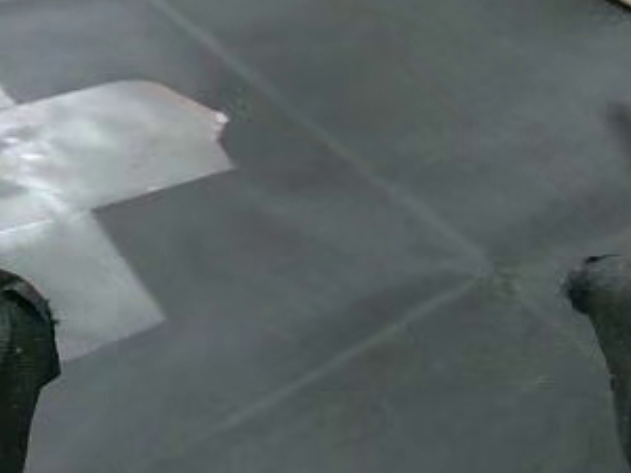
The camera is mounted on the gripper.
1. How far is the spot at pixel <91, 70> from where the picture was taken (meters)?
0.281 m
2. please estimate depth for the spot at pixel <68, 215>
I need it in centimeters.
22.5 cm
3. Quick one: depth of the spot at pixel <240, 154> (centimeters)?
25.6 cm
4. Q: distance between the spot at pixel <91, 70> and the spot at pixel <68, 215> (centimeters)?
7.7 cm
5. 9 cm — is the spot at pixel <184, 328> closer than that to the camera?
nope
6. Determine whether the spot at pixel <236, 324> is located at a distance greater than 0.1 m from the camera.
yep
